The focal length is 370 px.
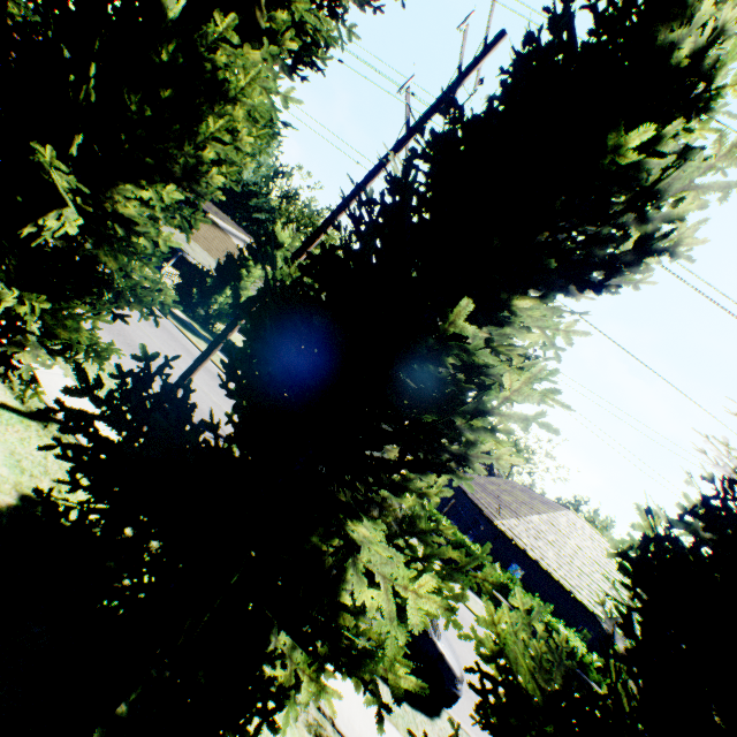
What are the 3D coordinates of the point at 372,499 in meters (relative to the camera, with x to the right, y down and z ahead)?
(0.04, 1.38, 3.89)

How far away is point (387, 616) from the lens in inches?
108

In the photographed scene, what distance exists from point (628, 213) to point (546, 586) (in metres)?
24.7

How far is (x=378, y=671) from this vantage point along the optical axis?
135 inches

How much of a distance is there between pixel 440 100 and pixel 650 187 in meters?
6.12

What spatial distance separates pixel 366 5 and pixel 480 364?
7.24 metres

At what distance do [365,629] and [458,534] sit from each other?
755 inches

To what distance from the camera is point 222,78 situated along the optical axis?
202 inches

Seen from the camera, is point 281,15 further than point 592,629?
No

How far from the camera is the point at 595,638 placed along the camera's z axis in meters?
21.6

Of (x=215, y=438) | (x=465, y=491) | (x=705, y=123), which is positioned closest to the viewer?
(x=215, y=438)

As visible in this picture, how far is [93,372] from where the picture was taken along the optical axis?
912 cm

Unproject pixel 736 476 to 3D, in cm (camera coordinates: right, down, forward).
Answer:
(555, 162, 555)

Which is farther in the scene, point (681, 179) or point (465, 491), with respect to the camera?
point (465, 491)

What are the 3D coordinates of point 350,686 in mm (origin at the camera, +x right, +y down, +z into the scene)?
(-320, 5704, 6602)

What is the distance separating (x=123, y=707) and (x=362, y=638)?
2.47 m

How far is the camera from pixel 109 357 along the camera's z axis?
632 centimetres

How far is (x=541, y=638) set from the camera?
5.42m

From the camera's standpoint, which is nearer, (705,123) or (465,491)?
(705,123)

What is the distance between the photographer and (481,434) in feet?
11.3

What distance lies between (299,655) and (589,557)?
28.4 m

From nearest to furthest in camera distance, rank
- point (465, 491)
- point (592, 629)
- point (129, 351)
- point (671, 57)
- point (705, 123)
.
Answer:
point (671, 57), point (705, 123), point (129, 351), point (592, 629), point (465, 491)

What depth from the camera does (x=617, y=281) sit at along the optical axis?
4398 millimetres
